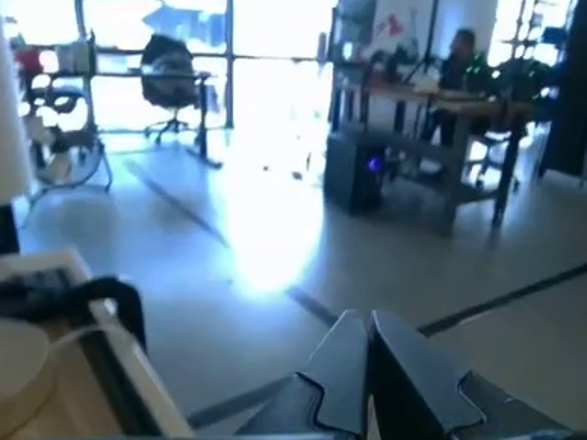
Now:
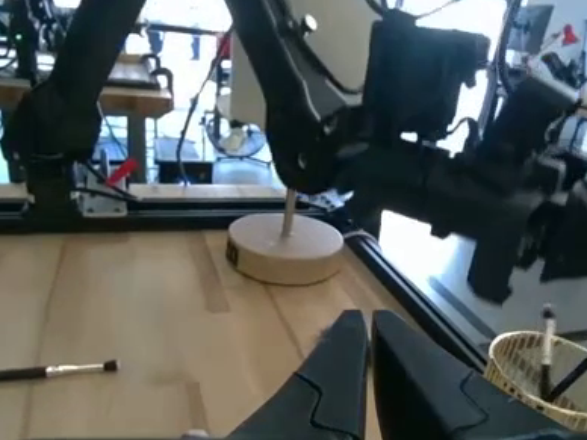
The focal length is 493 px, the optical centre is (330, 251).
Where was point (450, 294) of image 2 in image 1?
[315, 303]
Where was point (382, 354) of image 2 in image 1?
on the gripper
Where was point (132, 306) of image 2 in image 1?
out of view
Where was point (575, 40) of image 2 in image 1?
[401, 29]
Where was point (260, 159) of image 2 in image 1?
[98, 184]
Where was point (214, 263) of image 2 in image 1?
out of view
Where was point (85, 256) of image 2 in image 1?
out of view
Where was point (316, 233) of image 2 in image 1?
[4, 352]
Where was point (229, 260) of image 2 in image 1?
out of view
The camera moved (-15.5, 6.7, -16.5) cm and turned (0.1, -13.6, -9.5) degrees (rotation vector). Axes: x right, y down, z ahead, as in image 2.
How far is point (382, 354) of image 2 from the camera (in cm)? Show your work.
Match in image 1: it moves with the camera, so can't triangulate
Estimated depth: about 9.0 cm
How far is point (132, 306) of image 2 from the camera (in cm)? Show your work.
Match in image 1: out of view, so can't triangulate
Estimated depth: about 47.4 cm
